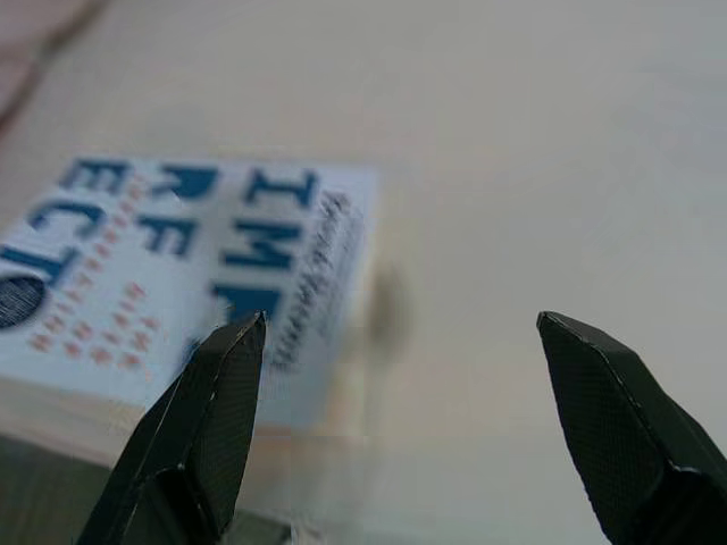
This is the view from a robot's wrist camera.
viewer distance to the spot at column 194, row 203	26.5 centimetres.
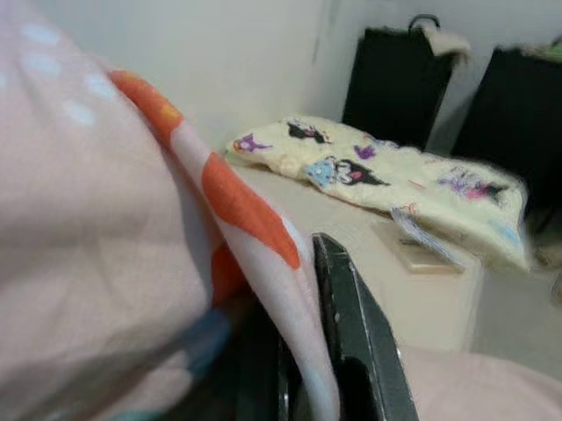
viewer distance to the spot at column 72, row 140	6.9 centimetres.
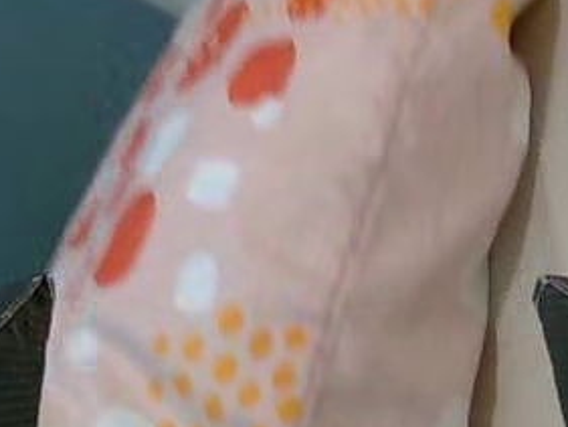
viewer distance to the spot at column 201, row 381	24.0 centimetres.
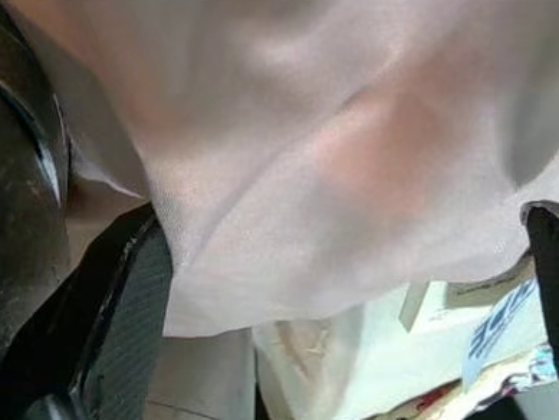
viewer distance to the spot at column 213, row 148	8.6 centimetres.
